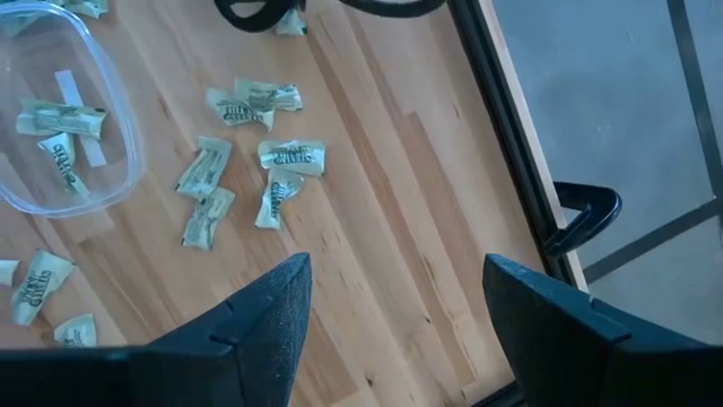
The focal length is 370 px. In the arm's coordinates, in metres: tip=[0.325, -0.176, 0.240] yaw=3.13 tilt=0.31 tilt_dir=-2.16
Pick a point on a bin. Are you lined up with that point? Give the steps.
Bin: at (68, 143)
Where the gripper would land: (332, 199)
Gap right in the picture ≈ -0.216 m
Gap up in the picture ≈ 0.051 m
Picture right, in the arm's axes = (cos(yaw), sin(yaw)) = (cos(3.13), sin(3.13)) = (-1.000, 0.012)
Picture up, in the arm's axes = (-sin(yaw), cos(yaw)) = (-0.012, -1.000)
Move = gap right × picture right + gap up × picture up = -0.216 × (-1.000, 0.012) + 0.051 × (-0.012, -1.000) = (0.215, -0.054) m
Goal = tip + move = (0.325, -0.176) + (0.215, -0.054) = (0.540, -0.230) m
Length of the move = √(0.215² + (-0.054)²) = 0.222 m
Lined up (within 0.02 m)? 0.222 ≥ 0.02, so no
